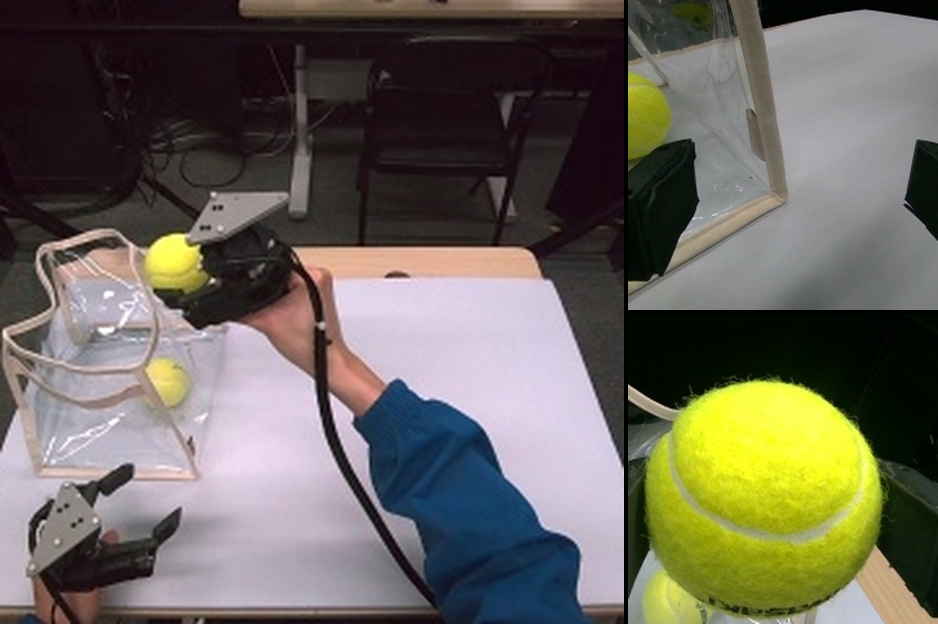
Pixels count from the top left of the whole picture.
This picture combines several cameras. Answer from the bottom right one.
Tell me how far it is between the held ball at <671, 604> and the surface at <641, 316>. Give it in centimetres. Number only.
101.6

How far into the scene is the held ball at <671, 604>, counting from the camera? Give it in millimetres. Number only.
276

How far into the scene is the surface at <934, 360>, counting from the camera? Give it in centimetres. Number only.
134.0

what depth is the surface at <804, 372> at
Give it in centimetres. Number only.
146.6

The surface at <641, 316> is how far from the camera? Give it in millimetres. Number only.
1001

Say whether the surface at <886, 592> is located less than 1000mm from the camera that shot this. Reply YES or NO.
YES

